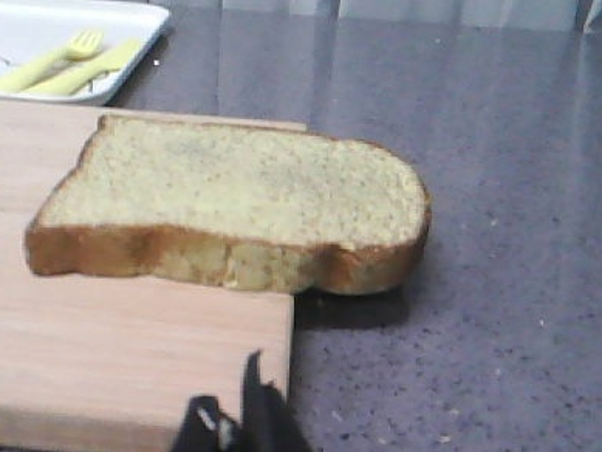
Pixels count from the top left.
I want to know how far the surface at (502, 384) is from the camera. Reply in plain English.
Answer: About 25.7 centimeters.
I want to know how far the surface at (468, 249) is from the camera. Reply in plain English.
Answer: About 34.1 centimeters.
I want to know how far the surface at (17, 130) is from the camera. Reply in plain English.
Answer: About 37.2 centimeters.
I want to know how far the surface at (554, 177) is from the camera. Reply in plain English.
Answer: About 42.5 centimeters.
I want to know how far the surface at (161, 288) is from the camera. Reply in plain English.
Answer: About 26.1 centimeters.
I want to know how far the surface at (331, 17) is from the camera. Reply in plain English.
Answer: About 74.6 centimeters.
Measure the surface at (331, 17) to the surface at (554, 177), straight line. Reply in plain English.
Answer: Around 38.1 centimeters, point to point.
